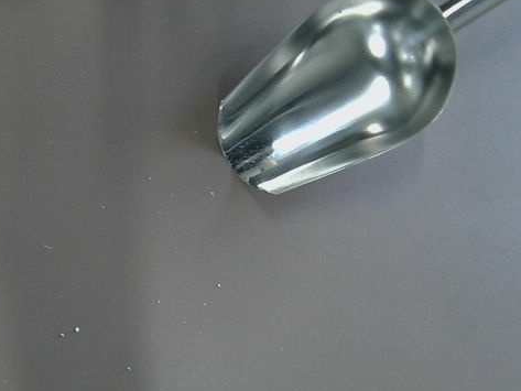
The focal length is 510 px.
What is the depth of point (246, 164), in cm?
33.4
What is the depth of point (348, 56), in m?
0.312
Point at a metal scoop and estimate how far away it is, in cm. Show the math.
Pixel: (337, 82)
Opposite edges: (328, 3), (432, 120)
Span in pixels = √((432 − 328)² + (120 − 3)²) = 157 px
Actual span ≈ 9.5 cm
Distance from the camera = focal length × actual span / span in pixels = 510 × 9.5 / 157 = 30.9 cm
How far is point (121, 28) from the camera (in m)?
0.344
